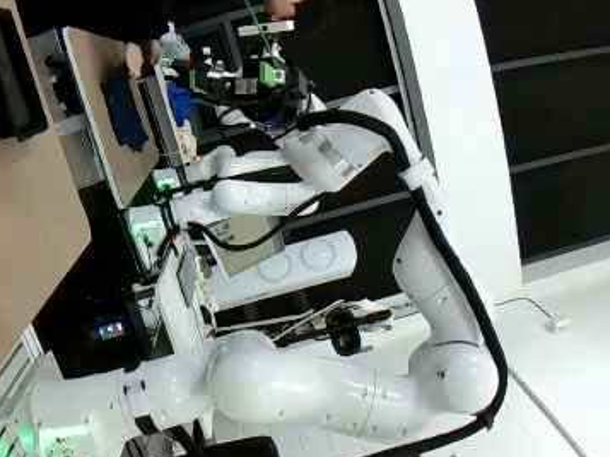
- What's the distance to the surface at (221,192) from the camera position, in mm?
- Approximately 2009 mm.
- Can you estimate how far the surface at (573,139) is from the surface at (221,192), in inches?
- About 165.7 in.
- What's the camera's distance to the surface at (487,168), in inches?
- Depth: 193.3 in.
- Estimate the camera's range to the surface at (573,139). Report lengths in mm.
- It's roughly 5179 mm from the lens.
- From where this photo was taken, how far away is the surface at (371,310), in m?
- That's 2.055 m.
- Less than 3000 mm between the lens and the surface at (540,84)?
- Nope.
